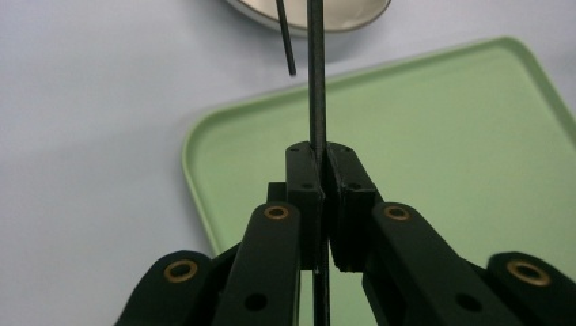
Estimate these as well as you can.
Order the spot at pixel 200,243 and the spot at pixel 347,163 by distance to the camera: which is closest? spot at pixel 347,163
Order the spot at pixel 69,64 and the spot at pixel 313,231 by distance to the camera: which is closest? spot at pixel 313,231
Order the spot at pixel 120,237 and the spot at pixel 93,57 by distance to the camera: which is closest? spot at pixel 120,237
Could you estimate how far the spot at pixel 389,257 is from the camera (cm)? Number only. 6.3
need distance the spot at pixel 120,237 to the spot at pixel 347,163
Answer in cm. Number only. 13.8
